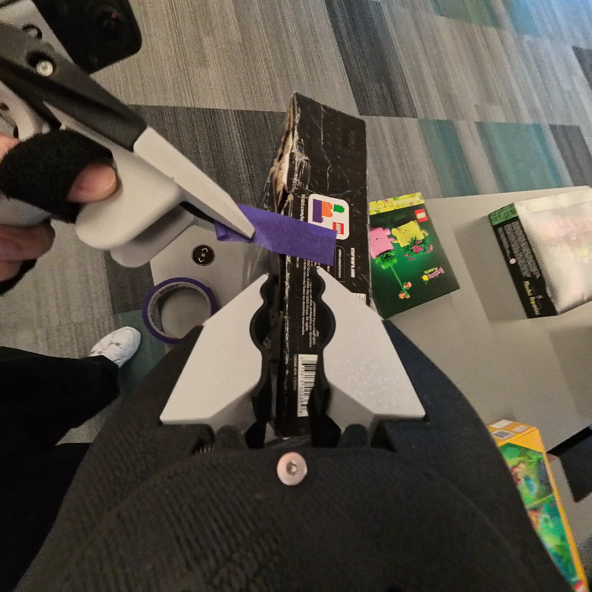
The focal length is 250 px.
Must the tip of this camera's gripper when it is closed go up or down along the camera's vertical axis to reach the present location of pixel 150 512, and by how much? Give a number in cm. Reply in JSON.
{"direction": "down", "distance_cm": 5.2}

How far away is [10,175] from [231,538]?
0.473ft

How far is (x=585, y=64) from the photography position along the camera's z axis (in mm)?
2431

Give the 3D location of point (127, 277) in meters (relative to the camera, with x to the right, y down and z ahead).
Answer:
(-0.657, -0.074, 0.969)

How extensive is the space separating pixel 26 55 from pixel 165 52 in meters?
1.62

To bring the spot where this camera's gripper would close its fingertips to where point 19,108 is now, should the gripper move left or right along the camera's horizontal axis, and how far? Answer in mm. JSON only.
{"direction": "left", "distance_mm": 122}

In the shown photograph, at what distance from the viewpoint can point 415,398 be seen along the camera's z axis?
6.8 centimetres

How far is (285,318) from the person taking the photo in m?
0.14

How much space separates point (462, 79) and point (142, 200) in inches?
103.87

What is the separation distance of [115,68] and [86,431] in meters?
1.50

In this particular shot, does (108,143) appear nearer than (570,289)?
Yes

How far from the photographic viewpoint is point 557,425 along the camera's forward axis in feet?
1.76

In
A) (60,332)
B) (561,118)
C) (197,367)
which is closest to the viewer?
(197,367)

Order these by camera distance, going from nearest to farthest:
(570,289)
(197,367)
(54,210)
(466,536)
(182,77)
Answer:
(466,536) → (197,367) → (54,210) → (570,289) → (182,77)

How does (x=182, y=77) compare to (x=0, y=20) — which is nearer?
(x=0, y=20)

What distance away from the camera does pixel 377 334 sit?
0.294 ft

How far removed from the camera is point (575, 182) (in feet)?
6.54

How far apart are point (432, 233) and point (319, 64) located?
157.9 centimetres

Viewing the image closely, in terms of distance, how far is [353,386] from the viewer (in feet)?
0.23

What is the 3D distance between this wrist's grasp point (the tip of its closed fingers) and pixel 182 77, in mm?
1564

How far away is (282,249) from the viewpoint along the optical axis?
151 mm

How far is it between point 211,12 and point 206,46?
0.741 feet

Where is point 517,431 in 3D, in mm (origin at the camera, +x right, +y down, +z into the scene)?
(394, 241, 441)

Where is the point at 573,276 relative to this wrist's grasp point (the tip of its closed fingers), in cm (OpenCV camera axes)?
(62.3, -3.1, 40.4)

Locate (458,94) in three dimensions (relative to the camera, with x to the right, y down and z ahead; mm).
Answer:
(1167, -1440, 1778)

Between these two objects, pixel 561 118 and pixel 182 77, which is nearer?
pixel 182 77

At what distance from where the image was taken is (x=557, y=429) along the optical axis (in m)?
0.54
